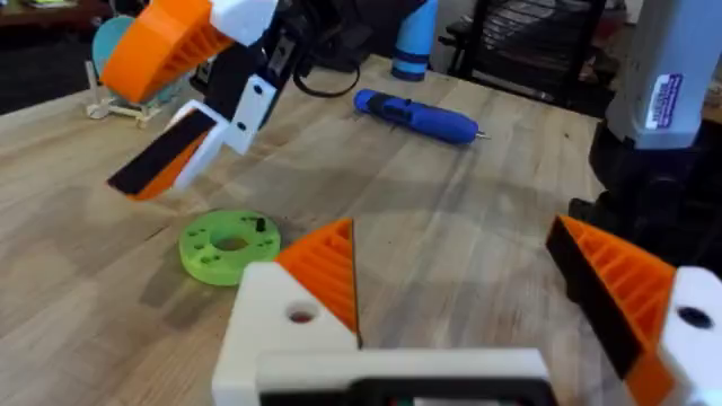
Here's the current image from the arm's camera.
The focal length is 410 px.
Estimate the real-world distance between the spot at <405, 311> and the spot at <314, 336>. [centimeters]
28.2

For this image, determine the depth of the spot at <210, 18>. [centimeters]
22.7

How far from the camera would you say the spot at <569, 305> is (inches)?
16.1

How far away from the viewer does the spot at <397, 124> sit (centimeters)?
69.4

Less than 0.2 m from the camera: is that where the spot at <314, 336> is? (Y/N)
Y

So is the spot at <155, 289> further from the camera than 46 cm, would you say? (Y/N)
N

